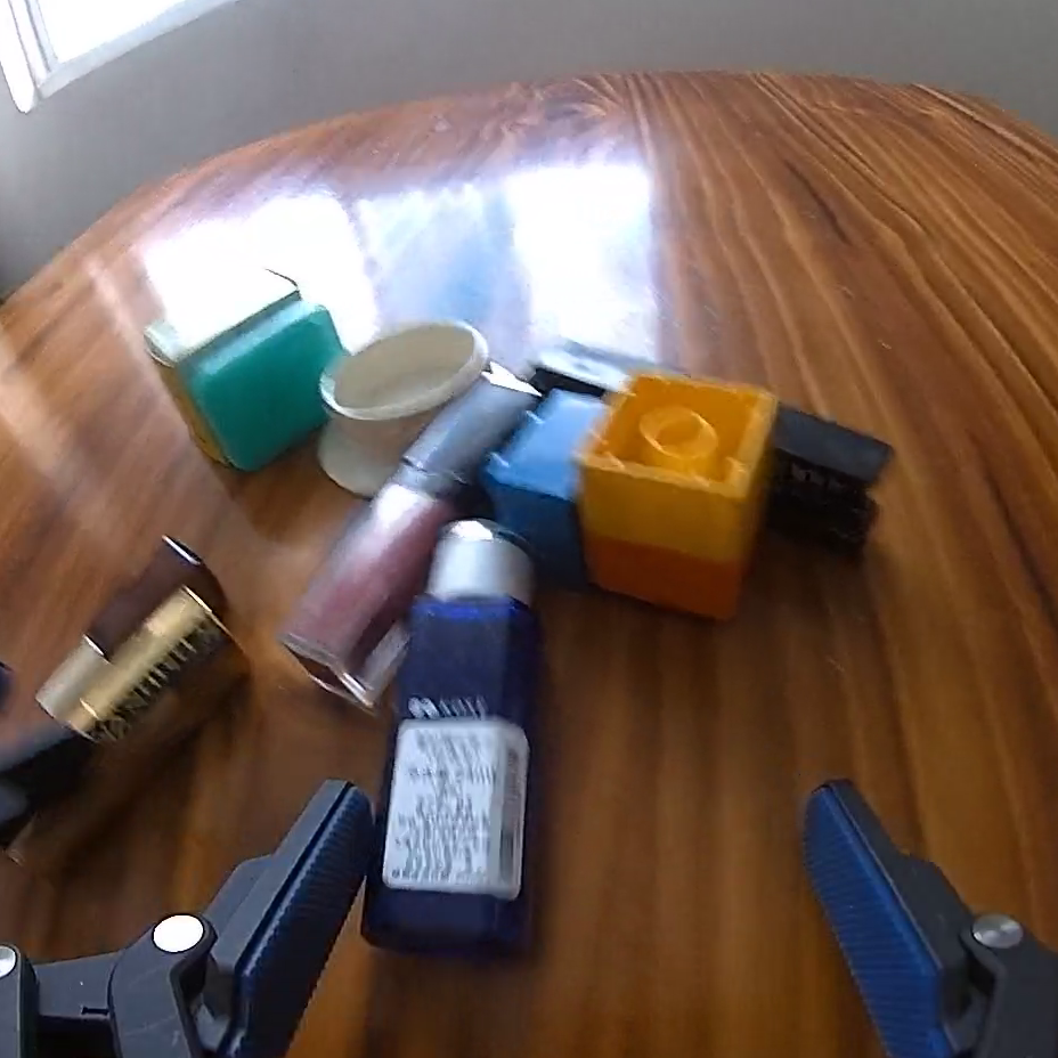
If this photo were rotated 180 degrees, which would then sit nearer the top edge, the navy bottle seen at column 470, row 726 or the toy bricks? -> the navy bottle
Imagine looking back at the camera from the far side of the scene. Would the navy bottle seen at column 470, row 726 be on your left or right compared to the toy bricks? -> right
If this photo were turned upside down, which would then appear higher in it: the navy bottle seen at column 470, row 726 or the toy bricks? -> the navy bottle
Someone meant to say 'the right one' of the navy bottle seen at column 470, row 726 and the toy bricks, as the camera sees them, but said 'the left one' by mistake. Which did they intend, the navy bottle seen at column 470, row 726 or the toy bricks? -> the toy bricks
